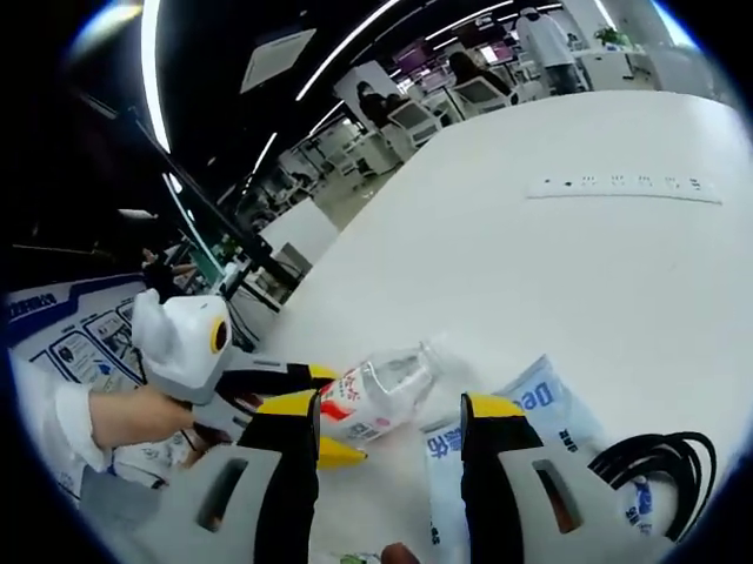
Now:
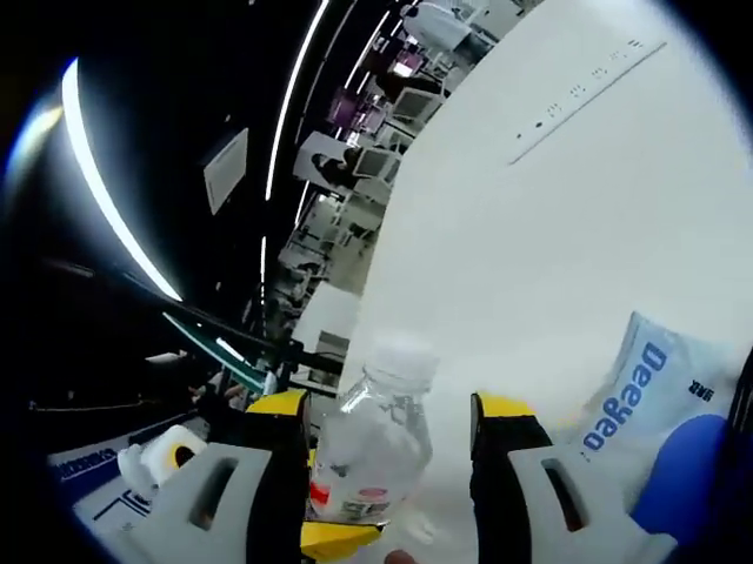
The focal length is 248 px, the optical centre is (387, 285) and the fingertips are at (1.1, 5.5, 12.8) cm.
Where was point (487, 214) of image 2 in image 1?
[482, 226]
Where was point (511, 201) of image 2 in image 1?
[507, 228]
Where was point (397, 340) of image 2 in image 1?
[354, 282]
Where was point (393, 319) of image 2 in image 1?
[360, 266]
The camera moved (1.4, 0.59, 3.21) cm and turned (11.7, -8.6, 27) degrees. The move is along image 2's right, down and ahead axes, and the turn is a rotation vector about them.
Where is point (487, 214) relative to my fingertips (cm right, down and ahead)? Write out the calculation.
Match in image 1: (482, 226)
Lens distortion: too large to triangulate
Depth by eye: about 25.7 cm
Right of the camera: about 11.4 cm
Down from the camera: about -8.1 cm
From the fingertips = (right, down, depth) - fingertips = (11.4, -8.1, 25.7) - (1.1, 5.5, 12.8) = (10.3, -13.6, 12.9) cm
Would closing now pinch that exact spot? no
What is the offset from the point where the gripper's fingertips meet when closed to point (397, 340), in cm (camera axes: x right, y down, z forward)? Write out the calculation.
Match in image 1: (354, 282)
Lens distortion: small
Corrected for the turn = (354, 282) rotated by (-11.7, 8.6, -27) degrees = (404, 338)
Parallax in x = 404 - 397 = 7 px, too small to triangulate
Depth by eye: about 34.6 cm
Right of the camera: about 1.3 cm
Down from the camera: about 7.8 cm
From the fingertips = (right, down, depth) - fingertips = (1.3, 7.8, 34.6) - (1.1, 5.5, 12.8) = (0.2, 2.3, 21.8) cm
Would closing now pinch that exact spot? no
